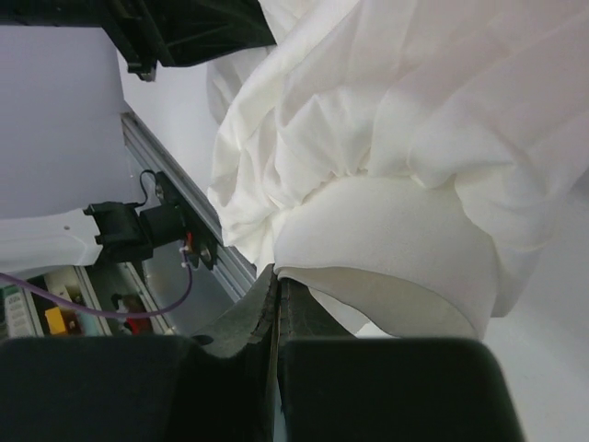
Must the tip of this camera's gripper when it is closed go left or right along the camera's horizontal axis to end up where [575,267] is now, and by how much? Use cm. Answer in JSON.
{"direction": "right", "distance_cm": 13.6}

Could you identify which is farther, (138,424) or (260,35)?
(260,35)

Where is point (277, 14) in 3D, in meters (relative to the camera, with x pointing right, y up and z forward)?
(-0.012, 0.131, 0.225)

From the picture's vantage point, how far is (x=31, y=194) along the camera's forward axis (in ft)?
2.31

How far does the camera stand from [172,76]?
46.9cm

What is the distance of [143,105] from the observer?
60.1cm

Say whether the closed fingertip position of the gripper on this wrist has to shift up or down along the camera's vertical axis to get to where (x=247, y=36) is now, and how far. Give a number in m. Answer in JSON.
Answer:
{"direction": "up", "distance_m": 0.151}

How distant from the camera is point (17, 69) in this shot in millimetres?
572

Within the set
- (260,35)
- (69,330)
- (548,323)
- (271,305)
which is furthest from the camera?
(69,330)

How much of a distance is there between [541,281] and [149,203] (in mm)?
671

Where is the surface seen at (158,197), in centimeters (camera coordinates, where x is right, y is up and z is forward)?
(-24.1, 4.6, 63.6)

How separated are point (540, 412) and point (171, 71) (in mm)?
501

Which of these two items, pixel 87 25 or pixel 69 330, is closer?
pixel 87 25

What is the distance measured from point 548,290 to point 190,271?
0.58 metres

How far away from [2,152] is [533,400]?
2.655ft

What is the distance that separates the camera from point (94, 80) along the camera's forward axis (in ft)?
2.12

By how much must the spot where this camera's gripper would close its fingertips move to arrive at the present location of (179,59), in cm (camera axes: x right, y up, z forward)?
(-7.5, 13.2, 10.0)

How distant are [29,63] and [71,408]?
0.73 m

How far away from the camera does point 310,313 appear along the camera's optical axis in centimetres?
9.1

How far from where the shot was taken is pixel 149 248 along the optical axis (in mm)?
530

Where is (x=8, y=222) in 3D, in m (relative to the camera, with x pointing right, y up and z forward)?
(-0.335, 0.002, 0.419)

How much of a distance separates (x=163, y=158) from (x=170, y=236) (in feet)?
0.45

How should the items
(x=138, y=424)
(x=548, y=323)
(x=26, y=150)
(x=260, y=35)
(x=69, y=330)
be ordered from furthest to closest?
(x=69, y=330), (x=26, y=150), (x=260, y=35), (x=548, y=323), (x=138, y=424)

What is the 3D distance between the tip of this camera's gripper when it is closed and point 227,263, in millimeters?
384

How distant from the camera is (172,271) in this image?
2.585ft

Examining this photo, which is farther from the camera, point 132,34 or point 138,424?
point 132,34

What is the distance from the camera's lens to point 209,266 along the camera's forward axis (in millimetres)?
569
